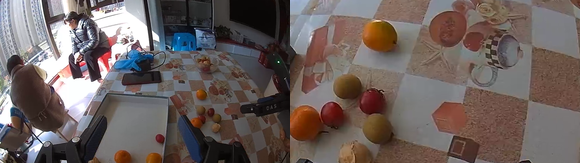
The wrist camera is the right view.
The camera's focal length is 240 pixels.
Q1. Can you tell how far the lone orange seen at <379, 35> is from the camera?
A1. 23.1 centimeters.

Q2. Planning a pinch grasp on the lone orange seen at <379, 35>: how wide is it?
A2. 3.8 centimeters.

